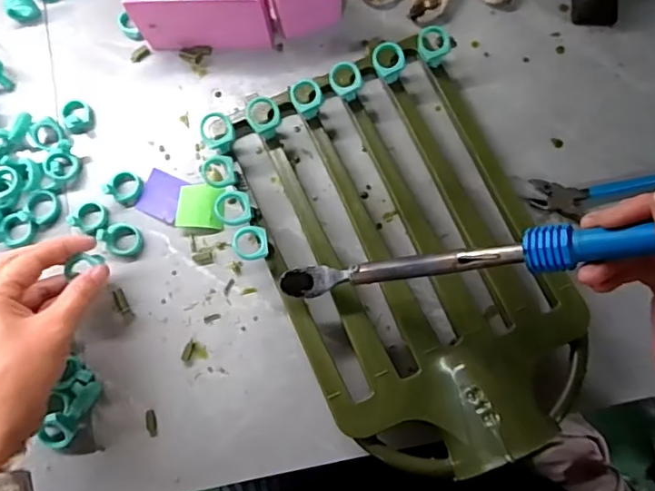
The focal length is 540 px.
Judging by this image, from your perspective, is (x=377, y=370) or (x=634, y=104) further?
(x=634, y=104)

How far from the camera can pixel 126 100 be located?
1.584ft

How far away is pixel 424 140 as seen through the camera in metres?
0.454

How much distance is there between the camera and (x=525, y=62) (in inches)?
18.72

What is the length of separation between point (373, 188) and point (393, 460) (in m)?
0.214

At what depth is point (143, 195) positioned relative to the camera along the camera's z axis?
0.462 meters

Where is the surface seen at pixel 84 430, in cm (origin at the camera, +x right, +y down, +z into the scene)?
(-19.0, 14.5, 42.6)

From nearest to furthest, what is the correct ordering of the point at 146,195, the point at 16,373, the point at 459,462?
1. the point at 16,373
2. the point at 459,462
3. the point at 146,195

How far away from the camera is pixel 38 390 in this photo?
34.4 centimetres

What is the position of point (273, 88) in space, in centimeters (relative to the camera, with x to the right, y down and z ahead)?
(-4.7, -13.8, 48.0)

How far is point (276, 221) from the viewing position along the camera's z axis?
45.3cm

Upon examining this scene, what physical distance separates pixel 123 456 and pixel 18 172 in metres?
0.249

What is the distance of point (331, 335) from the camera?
1.389 ft

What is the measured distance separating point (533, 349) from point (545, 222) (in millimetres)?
114

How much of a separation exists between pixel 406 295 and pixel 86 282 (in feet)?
0.759

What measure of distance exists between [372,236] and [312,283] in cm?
6.5

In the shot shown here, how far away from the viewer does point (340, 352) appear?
0.420 m

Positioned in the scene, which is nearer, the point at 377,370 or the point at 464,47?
the point at 377,370

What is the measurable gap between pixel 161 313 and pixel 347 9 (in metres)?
0.315

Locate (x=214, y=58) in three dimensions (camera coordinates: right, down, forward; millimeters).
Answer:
(-100, -166, 485)

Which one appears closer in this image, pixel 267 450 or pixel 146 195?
pixel 267 450

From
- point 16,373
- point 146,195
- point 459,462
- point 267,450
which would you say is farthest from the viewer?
point 146,195

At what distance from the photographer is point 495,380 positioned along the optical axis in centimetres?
37.2
